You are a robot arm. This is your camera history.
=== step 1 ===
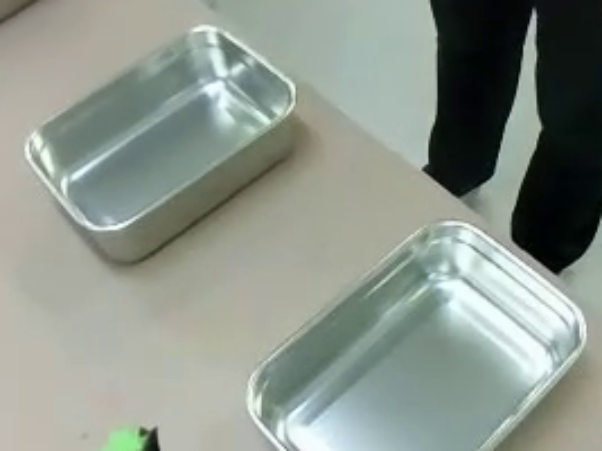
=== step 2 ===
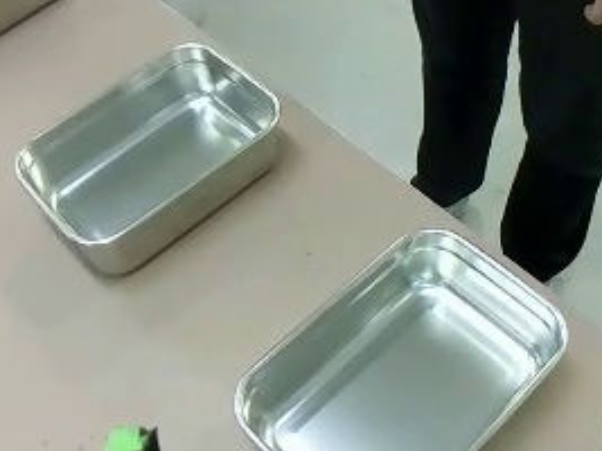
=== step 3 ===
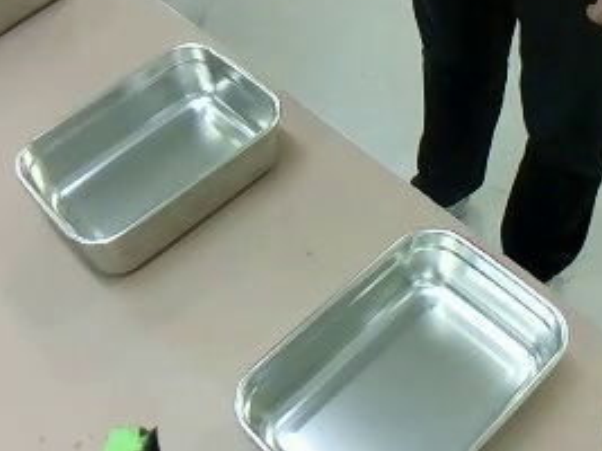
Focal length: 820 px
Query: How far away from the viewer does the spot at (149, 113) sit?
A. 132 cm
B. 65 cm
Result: B.
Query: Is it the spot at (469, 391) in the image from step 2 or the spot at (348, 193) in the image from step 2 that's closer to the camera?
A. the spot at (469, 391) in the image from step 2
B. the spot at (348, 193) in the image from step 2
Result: A.
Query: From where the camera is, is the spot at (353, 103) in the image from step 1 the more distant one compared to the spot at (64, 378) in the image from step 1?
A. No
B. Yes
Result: B.
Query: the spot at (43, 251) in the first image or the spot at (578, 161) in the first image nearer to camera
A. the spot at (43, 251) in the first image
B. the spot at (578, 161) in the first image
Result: A.
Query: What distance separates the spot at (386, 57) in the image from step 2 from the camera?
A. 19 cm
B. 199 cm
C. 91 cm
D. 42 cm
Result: B.
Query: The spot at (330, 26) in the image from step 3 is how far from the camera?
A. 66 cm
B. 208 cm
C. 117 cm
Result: B.
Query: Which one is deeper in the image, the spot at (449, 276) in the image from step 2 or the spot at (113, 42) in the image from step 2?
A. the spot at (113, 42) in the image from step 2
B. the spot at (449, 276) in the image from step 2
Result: A.
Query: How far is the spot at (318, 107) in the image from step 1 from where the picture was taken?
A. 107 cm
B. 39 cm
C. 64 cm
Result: C.
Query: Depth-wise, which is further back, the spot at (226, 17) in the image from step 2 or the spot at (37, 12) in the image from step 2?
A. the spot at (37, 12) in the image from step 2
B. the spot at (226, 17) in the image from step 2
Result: B.
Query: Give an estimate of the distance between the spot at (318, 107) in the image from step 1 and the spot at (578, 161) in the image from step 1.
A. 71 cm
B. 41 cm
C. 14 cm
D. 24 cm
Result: A.
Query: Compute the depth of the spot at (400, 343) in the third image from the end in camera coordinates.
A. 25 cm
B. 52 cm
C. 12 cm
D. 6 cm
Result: B.
